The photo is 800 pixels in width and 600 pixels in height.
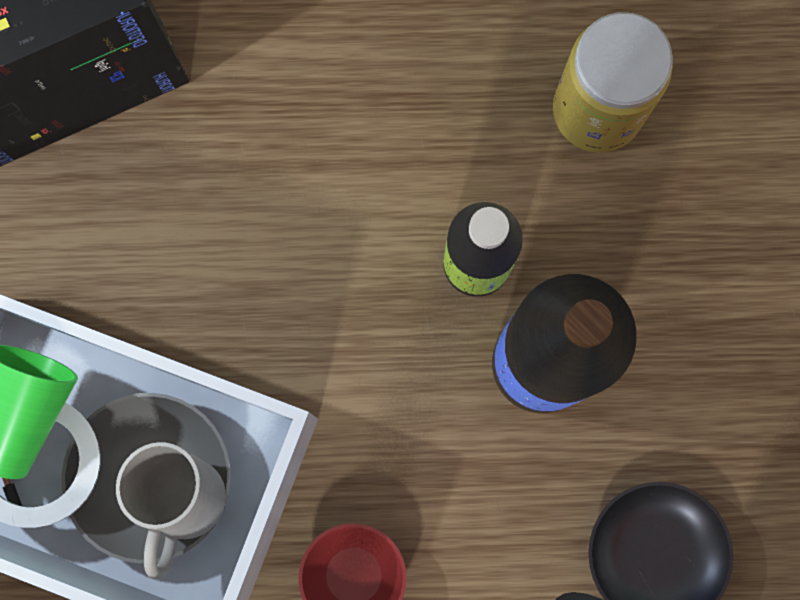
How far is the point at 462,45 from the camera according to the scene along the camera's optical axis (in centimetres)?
122.3

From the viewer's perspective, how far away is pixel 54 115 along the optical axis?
1150mm

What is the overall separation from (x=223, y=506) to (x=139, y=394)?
11.9 centimetres

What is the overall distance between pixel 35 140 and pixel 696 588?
694 millimetres

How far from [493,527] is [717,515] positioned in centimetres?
19.1

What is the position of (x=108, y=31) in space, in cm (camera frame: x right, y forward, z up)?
(-22.4, 103.4, 20.6)

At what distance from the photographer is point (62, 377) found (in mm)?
1091

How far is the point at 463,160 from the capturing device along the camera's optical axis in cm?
120.9

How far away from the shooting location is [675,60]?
1221 mm

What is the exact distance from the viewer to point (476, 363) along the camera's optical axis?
3.886 ft

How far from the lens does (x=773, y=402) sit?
3.868 ft

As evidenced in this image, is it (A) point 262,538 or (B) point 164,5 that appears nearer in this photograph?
(A) point 262,538

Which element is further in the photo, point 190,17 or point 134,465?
point 190,17

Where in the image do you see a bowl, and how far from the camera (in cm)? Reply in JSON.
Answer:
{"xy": [352, 566], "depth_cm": 115.8}

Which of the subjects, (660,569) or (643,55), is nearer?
(643,55)

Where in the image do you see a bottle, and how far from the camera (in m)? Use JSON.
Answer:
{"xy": [564, 344], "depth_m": 0.903}

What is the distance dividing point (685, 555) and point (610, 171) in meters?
0.344

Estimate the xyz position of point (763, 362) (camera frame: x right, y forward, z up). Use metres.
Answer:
(0.320, 1.184, -0.055)

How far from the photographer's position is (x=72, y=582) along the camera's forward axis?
41.78 inches
